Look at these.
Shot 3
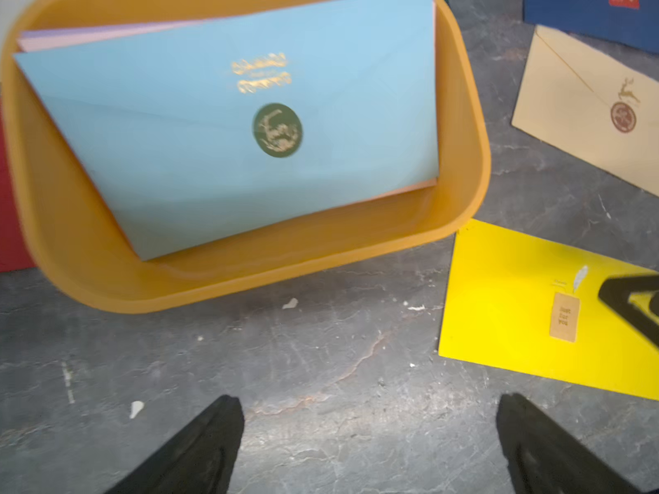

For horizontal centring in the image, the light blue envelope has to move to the right.
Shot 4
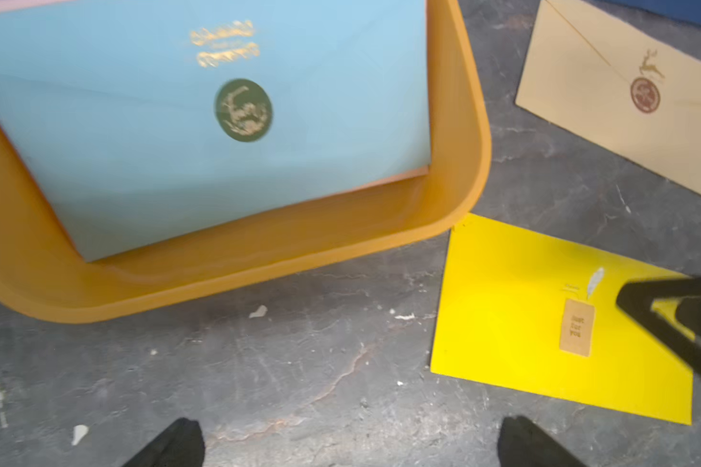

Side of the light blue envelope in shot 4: left.
